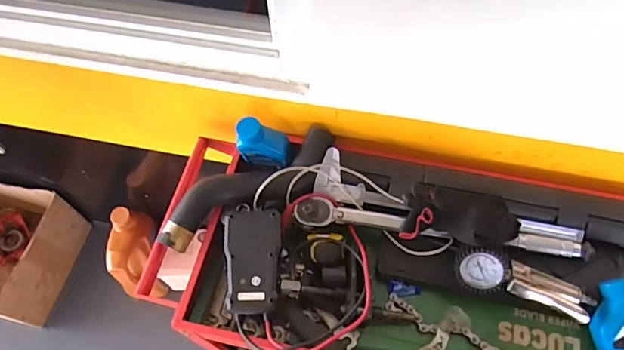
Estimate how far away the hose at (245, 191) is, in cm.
72.1
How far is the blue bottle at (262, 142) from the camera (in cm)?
75.2
